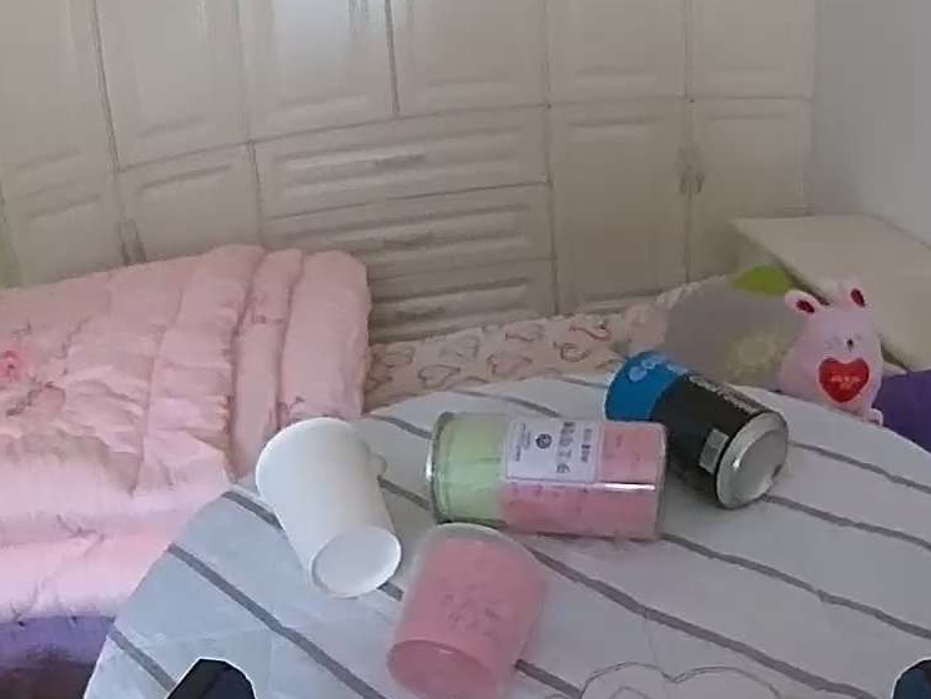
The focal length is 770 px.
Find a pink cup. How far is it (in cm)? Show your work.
Location: (477, 589)
Endpoints: (404, 598), (528, 638)
Apparent span = sqrt((528 - 404)^2 + (638 - 598)^2) = 130 px
Actual span ≈ 5.9 cm
Depth = focal length * actual span / apparent span = 770 * 5.9 / 130 = 34.9 cm
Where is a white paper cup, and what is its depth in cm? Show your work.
Location: (318, 471)
Endpoints: (285, 532), (377, 484)
Apparent span = sqrt((377 - 285)^2 + (532 - 484)^2) = 104 px
Actual span ≈ 5.7 cm
Depth = focal length * actual span / apparent span = 770 * 5.7 / 104 = 42.2 cm
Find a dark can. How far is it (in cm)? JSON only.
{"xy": [726, 442], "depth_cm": 43.3}
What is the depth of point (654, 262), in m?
2.175
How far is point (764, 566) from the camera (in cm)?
41.5
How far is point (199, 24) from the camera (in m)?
1.582
